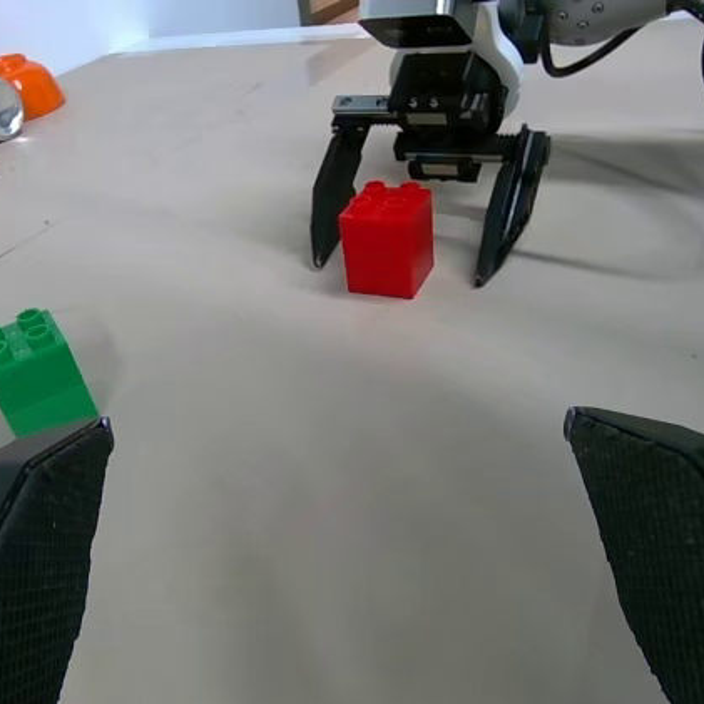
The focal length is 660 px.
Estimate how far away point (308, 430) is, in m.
0.225
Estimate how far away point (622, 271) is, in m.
0.269
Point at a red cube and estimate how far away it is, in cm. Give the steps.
Location: (388, 229)
Endpoints: (386, 188), (386, 295)
Apparent span = 295 - 188 = 107 px
True span: about 4.4 cm
Distance = focal length * true span / apparent span = 660 * 4.4 / 107 = 27.1 cm
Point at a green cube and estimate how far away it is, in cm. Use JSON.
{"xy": [32, 375], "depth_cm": 23.5}
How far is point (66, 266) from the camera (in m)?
0.369
